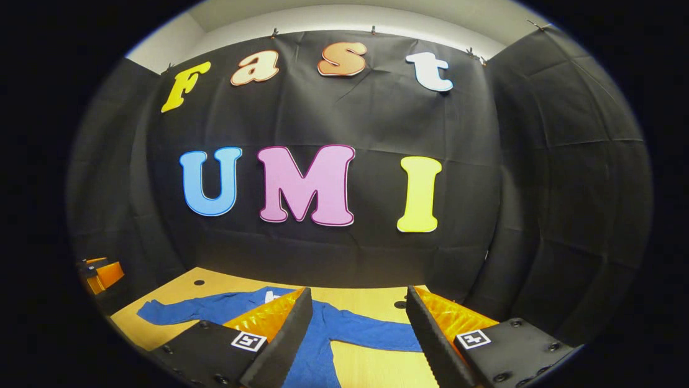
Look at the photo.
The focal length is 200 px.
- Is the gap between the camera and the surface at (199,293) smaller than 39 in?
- Yes
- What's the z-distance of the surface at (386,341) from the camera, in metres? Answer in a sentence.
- The range from the camera to the surface at (386,341) is 0.397 m.
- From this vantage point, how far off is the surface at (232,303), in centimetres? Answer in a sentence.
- From the lens, the surface at (232,303) is about 52.6 cm away.
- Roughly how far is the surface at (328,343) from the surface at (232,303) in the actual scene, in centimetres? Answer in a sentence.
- The distance of the surface at (328,343) from the surface at (232,303) is about 38.5 cm.
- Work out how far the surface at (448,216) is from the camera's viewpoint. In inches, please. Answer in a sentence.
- The surface at (448,216) sits 28.0 in from the camera.
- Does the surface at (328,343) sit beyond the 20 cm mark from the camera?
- Yes
